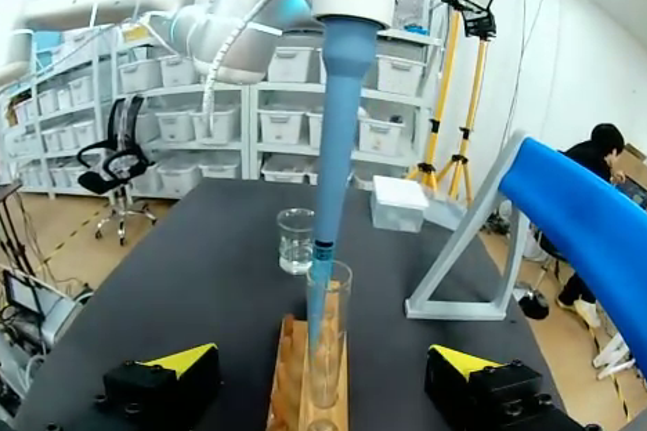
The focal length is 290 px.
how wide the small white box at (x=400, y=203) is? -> 11.3 centimetres
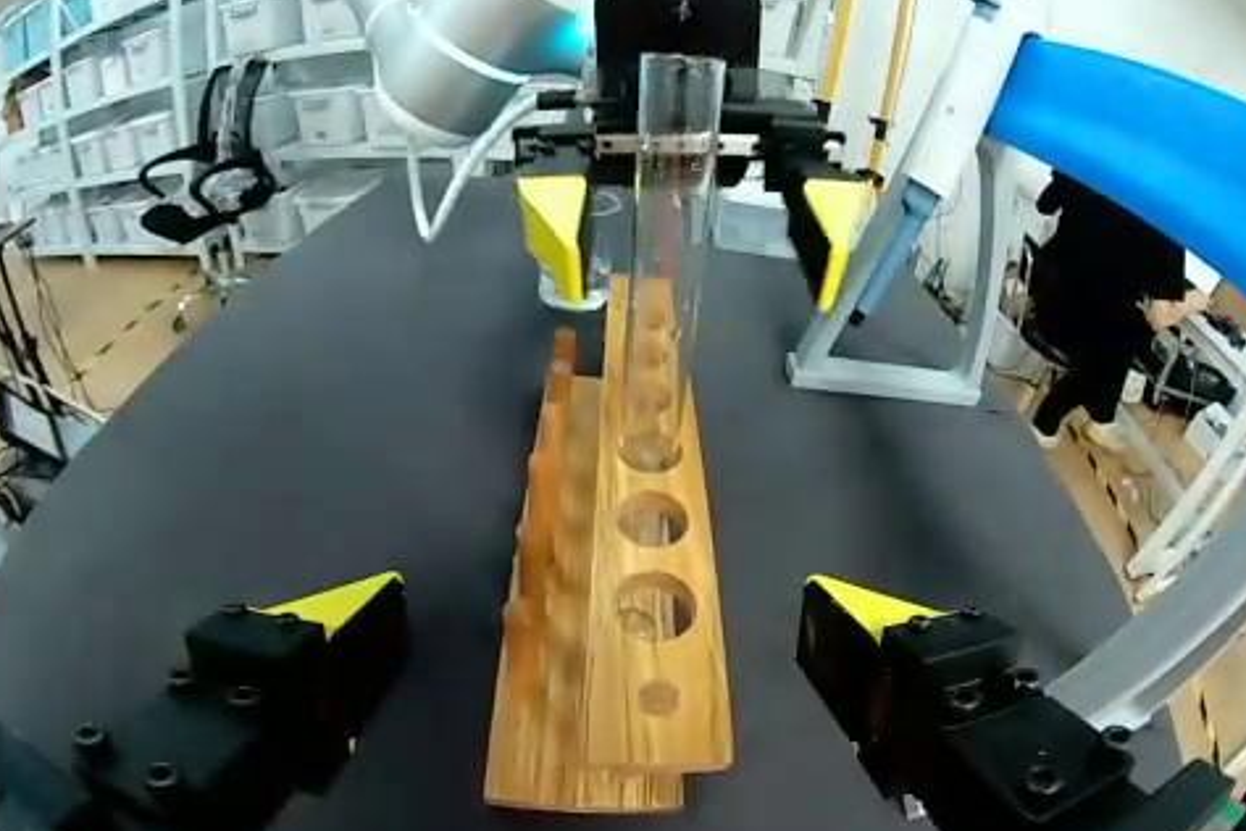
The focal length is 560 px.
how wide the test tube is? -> 1.9 centimetres
